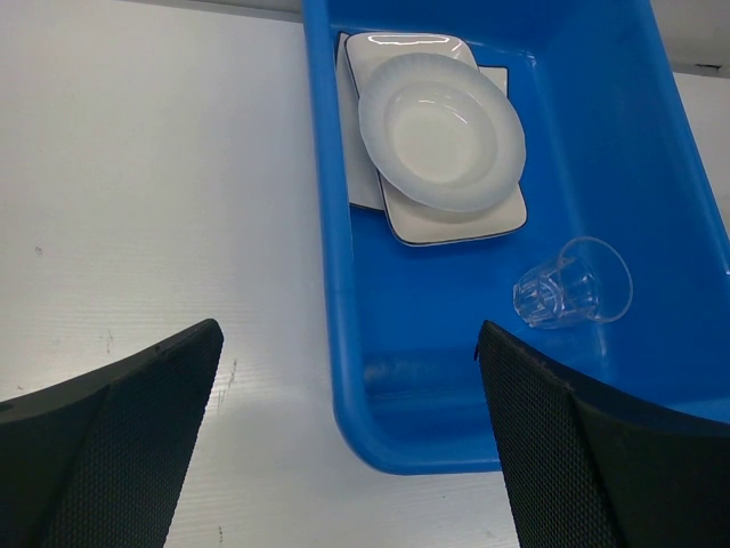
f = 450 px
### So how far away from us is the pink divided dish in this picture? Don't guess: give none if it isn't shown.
none

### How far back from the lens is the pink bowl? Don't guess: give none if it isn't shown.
none

